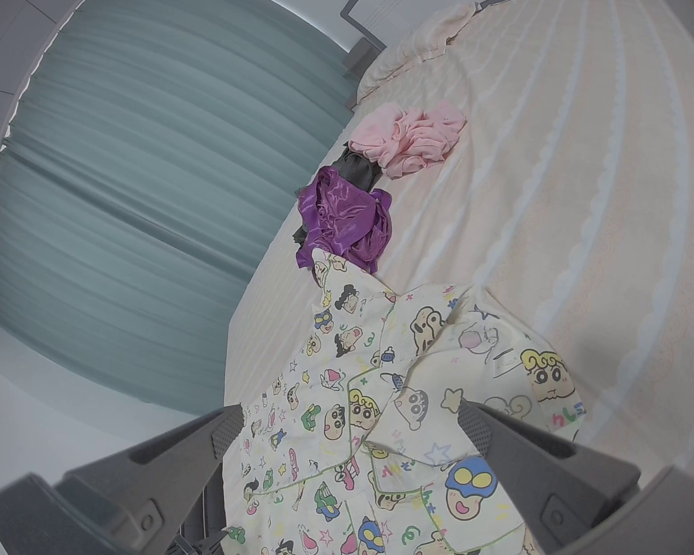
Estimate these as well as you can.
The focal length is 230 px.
How far from the surface at (309, 369) is the surface at (164, 299)?
a. 161 centimetres
b. 557 centimetres
c. 1036 centimetres
d. 299 centimetres
a. 161 centimetres
Distance of the surface at (155, 286) from camera < 280 centimetres?
a. Yes
b. No
a. Yes
From this vantage point, how far off is the surface at (161, 388)?
a. 155 centimetres
b. 72 centimetres
a. 155 centimetres
Tell me how far it is between the surface at (167, 218) and the surface at (155, 286).
a. 105 centimetres
b. 49 centimetres
b. 49 centimetres
Of the surface at (164, 299) and the surface at (309, 369), which one is farther from the camera?
a. the surface at (309, 369)
b. the surface at (164, 299)
b. the surface at (164, 299)
What is the distance between the camera and the surface at (307, 214)?
a. 25 centimetres
b. 12 centimetres
c. 6 centimetres
d. 52 centimetres
d. 52 centimetres
Is the surface at (502, 477) less than 4 centimetres away from where the picture was taken?
a. Yes
b. No
b. No
